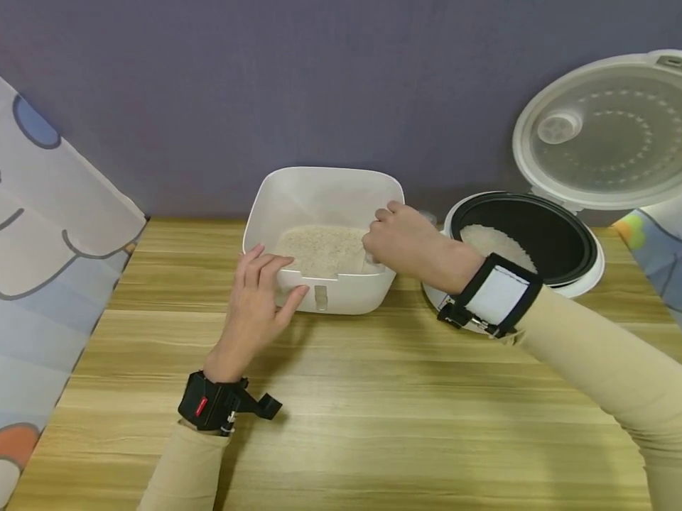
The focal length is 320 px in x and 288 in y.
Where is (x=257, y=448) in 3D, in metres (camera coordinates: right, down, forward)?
(-0.114, 0.294, 0.437)

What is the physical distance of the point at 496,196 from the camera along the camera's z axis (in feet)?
1.615

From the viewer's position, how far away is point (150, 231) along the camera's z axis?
2.168 feet

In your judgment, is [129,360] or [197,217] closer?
[129,360]

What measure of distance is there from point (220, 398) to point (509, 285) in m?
0.334

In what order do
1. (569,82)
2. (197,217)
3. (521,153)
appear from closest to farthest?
(569,82), (521,153), (197,217)

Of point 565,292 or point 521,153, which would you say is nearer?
point 565,292

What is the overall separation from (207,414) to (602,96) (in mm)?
602

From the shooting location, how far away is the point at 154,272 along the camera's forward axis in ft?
1.947

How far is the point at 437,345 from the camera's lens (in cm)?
52.3

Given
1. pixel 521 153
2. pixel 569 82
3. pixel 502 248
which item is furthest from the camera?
pixel 502 248

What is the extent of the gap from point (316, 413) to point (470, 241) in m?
0.374

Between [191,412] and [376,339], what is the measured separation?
291mm

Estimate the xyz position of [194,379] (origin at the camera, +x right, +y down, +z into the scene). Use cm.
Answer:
(-17.5, 16.5, 37.9)

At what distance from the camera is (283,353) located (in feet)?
1.715

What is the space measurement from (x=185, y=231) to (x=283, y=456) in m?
0.495

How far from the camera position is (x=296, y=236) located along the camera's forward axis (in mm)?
612

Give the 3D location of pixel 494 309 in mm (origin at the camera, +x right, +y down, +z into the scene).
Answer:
(133, 52, 282)

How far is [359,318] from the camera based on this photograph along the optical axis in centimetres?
55.3

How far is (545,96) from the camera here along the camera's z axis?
1.344 feet

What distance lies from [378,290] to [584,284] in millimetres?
253

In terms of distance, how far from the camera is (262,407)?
15.19 inches
